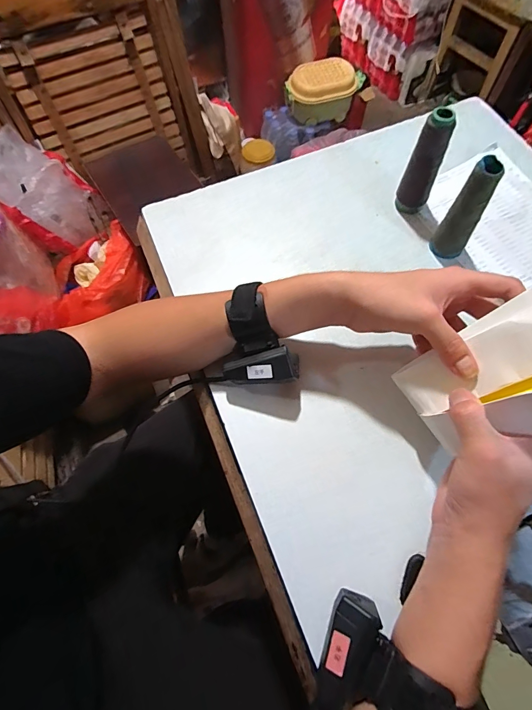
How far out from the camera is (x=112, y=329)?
35.8cm

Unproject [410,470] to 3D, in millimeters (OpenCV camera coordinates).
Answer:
(132, 106, 334)

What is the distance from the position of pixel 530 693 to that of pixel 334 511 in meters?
0.185

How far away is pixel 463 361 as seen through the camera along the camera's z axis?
0.288 meters

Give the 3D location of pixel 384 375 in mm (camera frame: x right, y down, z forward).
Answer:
(123, 23, 382)

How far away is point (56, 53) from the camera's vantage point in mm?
996

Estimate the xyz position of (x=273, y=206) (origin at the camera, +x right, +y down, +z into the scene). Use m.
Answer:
(0.010, -0.186, 0.478)

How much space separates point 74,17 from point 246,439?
47.23 inches

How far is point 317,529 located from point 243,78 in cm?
162.1

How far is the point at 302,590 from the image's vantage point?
11.81 inches

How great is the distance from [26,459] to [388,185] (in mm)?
926

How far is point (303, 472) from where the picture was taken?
335 mm

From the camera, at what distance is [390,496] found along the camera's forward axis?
322 mm

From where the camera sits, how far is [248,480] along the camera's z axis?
338mm

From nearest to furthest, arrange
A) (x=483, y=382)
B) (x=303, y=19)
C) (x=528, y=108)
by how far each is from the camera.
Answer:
(x=483, y=382) < (x=303, y=19) < (x=528, y=108)

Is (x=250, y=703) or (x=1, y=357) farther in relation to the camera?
(x=250, y=703)

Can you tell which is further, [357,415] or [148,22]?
[148,22]

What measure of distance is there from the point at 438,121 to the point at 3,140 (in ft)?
3.130

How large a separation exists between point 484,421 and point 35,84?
1.303 metres

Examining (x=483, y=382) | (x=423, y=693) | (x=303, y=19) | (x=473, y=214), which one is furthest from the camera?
(x=303, y=19)

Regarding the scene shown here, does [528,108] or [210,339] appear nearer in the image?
[210,339]

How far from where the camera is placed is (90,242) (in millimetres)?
1015

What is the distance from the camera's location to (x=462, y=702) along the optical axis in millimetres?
215
